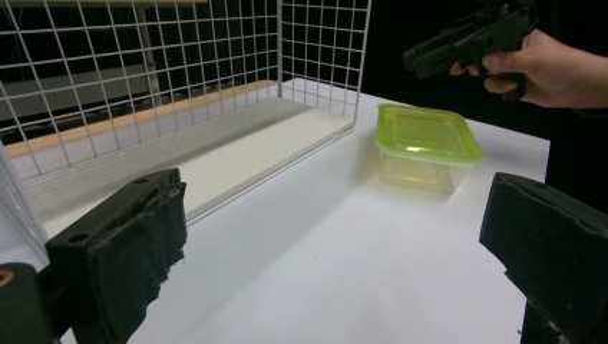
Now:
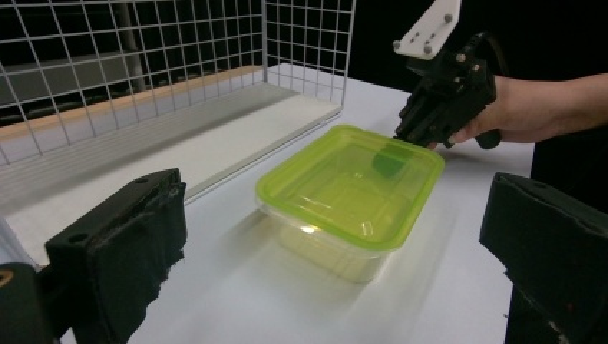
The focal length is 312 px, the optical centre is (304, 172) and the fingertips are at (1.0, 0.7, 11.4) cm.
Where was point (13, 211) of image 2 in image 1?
[46, 220]
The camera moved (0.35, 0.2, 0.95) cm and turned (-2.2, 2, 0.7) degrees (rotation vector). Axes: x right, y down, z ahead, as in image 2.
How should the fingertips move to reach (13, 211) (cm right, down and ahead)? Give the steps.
Same point in image 1: (46, 220)
Lens distortion: small
With the camera's turn undone = (46, 220) rotated by (2.2, -2, -0.7) degrees = (29, 212)
Shift in x = 29 − 13 = 16 px
Pixels from centre = 29 − 304 = -275 px
Depth = (focal length × move right − pixels from centre × move ahead) / shift = (312 × 0.35 − (-275) × 0.95) / 16 = (109.2 − (-261.25)) / 16 = 370.45 / 16 = 23.2 cm
Right of the camera ≈ -21.8 cm
Down from the camera ≈ 2.9 cm
Offset = (right, down, depth) − fingertips = (-21.8, 2.9, 23.2) − (1.0, 0.7, 11.4) = (-22.8, 2.2, 11.8) cm
Between the fingers? no
